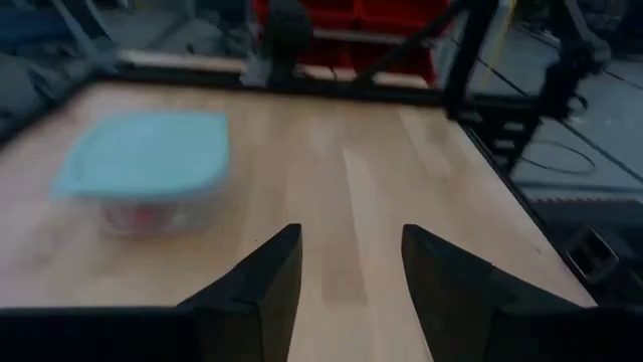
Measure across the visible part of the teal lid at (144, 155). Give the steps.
True span ≈ 16.1 cm
Edges: (68, 155), (228, 155)
Apparent span = 228 - 68 = 160 px
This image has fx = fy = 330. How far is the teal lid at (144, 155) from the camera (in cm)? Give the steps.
Depth = focal length * true span / apparent span = 330 * 16.1 / 160 = 33.2 cm
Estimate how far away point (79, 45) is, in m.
1.69
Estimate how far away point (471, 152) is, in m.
0.56
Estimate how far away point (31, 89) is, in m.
0.53
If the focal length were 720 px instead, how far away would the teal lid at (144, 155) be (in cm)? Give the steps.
Depth = focal length * true span / apparent span = 720 * 16.1 / 160 = 72.5 cm
